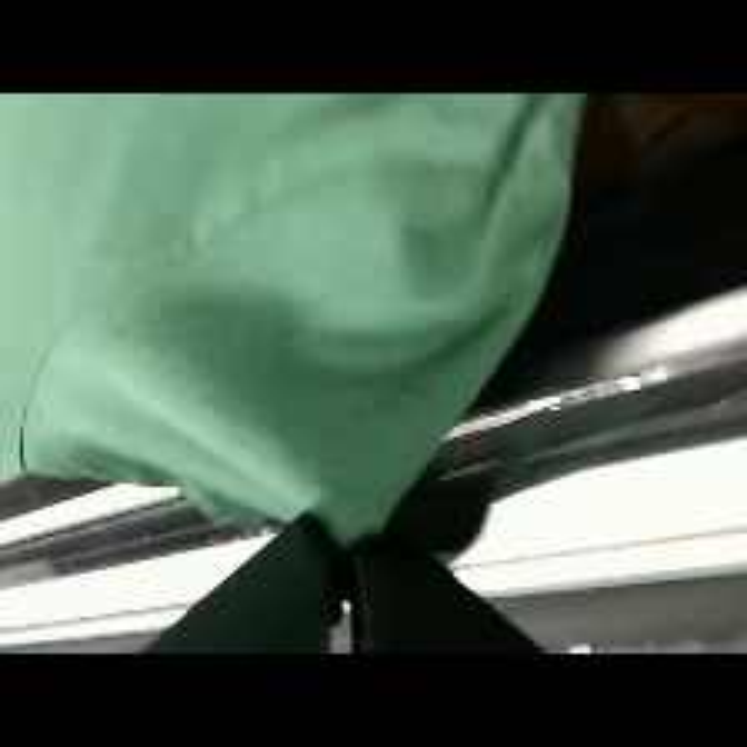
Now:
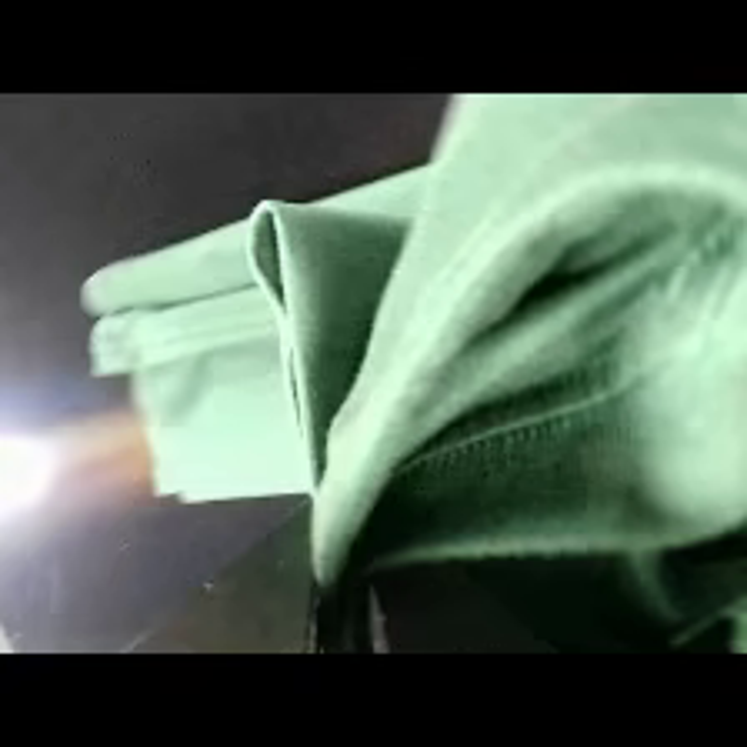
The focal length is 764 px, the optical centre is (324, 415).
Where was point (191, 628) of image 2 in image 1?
on the gripper
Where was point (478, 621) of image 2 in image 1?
on the gripper
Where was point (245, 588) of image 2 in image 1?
on the gripper
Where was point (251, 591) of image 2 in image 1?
on the gripper
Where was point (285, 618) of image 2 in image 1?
on the gripper
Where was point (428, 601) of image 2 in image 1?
on the gripper
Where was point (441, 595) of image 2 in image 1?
on the gripper
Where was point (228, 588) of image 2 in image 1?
on the gripper
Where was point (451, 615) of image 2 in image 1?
on the gripper
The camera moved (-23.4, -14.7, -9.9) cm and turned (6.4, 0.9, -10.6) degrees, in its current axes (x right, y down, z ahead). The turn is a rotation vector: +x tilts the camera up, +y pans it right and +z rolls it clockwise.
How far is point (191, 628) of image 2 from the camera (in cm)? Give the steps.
Same point in image 1: it moves with the camera, so can't triangulate
Depth by eye ≈ 10.5 cm
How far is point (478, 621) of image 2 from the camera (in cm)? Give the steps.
Same point in image 1: it moves with the camera, so can't triangulate
Depth by eye ≈ 10.7 cm
